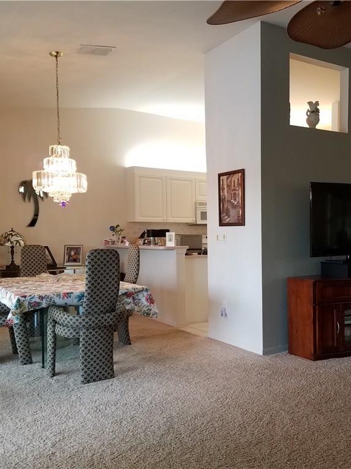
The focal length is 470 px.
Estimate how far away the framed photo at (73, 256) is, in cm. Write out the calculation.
Edges: (73, 244), (73, 265)
Physical span ≈ 31.7 cm
Span in the image = 265 - 244 = 21 px
Depth = focal length × physical span / span in the image = 470 × 31.7 / 21 = 709.5 cm
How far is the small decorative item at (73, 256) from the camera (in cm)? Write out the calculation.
Edges: (73, 244), (73, 265)
Physical span ≈ 31.7 cm
Span in the image = 265 - 244 = 21 px
Depth = focal length × physical span / span in the image = 470 × 31.7 / 21 = 709.5 cm
